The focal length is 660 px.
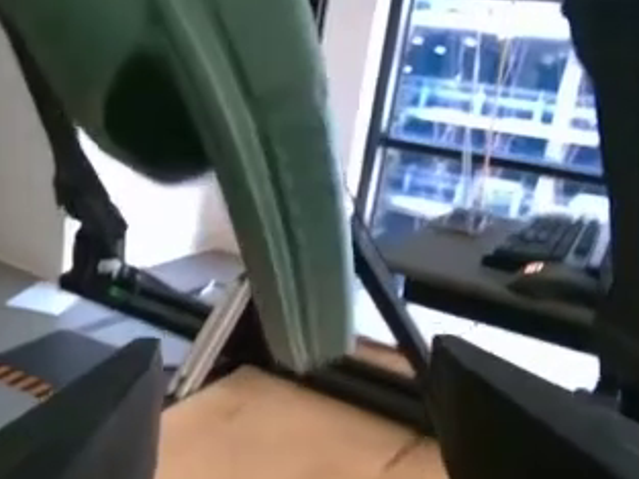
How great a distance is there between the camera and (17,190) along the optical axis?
2.768 meters

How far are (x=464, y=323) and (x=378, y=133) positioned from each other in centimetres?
253.2

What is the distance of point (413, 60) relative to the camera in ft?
10.853

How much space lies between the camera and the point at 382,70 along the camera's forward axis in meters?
3.306

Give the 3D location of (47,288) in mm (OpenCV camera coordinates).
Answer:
(-1171, 211, 2733)

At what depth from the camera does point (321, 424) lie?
59.2 cm

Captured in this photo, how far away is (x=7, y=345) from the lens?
2.144 m

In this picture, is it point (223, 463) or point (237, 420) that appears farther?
point (237, 420)

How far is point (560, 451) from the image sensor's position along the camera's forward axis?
0.072 m

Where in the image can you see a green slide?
(188, 66)

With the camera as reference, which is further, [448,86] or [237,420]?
[448,86]

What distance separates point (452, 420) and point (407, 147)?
335.4 centimetres

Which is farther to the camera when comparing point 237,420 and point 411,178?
point 411,178

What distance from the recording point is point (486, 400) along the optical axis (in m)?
0.087

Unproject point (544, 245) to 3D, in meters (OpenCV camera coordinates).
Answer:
(0.356, 0.010, 1.110)

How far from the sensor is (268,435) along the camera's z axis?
1.832 ft

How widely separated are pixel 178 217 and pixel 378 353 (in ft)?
8.259

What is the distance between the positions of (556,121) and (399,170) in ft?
2.454
